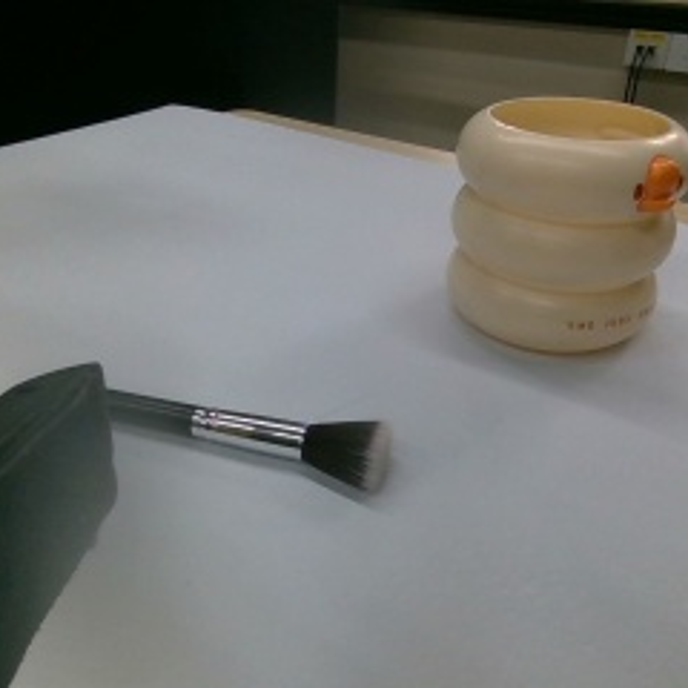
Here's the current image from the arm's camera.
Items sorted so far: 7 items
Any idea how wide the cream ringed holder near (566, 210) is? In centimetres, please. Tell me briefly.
The cream ringed holder near (566, 210) is approximately 9.7 centimeters in width.

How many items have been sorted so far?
So far, 7 items have been sorted.

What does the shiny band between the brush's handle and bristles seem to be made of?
Silvery metal

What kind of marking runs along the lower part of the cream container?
Small printed lettering

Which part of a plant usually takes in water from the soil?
The roots usually take in water from the soil.

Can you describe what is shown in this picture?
A dark-handled brush lies on a pale tabletop near a cream container shaped like stacked rings, with a dark gripper part at the left edge.

